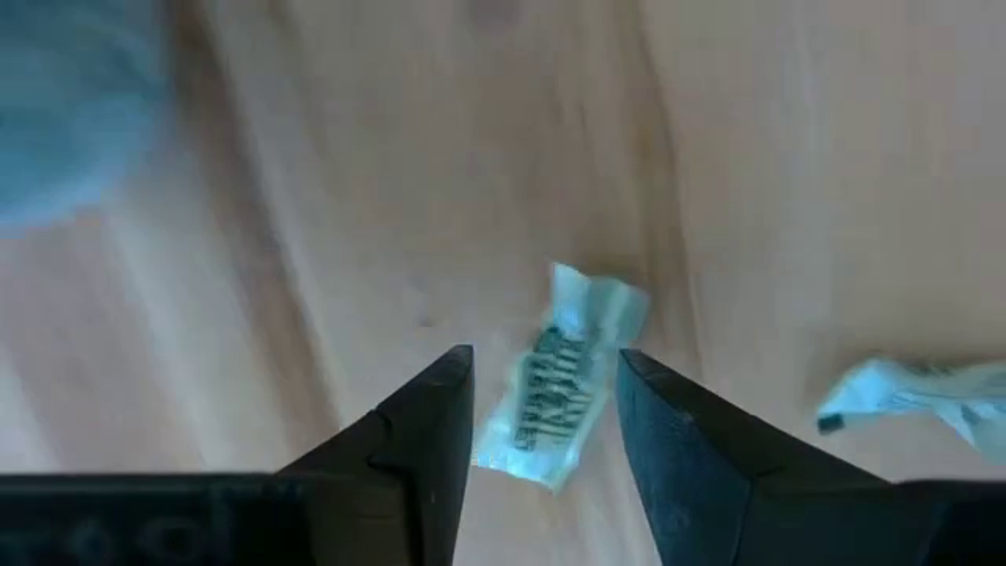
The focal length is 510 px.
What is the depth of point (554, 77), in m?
0.118
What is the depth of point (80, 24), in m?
0.113
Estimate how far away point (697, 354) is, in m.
0.132
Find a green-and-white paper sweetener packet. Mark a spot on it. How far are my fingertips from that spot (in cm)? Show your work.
Where the fingertips would meet: at (553, 377), depth ≈ 11.0 cm
Green-and-white paper sweetener packet: at (536, 430), depth ≈ 13.4 cm
Forward = object depth - fingertip depth = 13.4 - 11.0 = 2.4 cm
Right of the fingertips ≈ -0.2 cm
Down from the fingertips ≈ 1.8 cm
Straight-line distance = sqrt(forward^2 + right^2 + down^2) = sqrt(2.4^2 + (-0.2)^2 + 1.8^2) = 3.0 cm
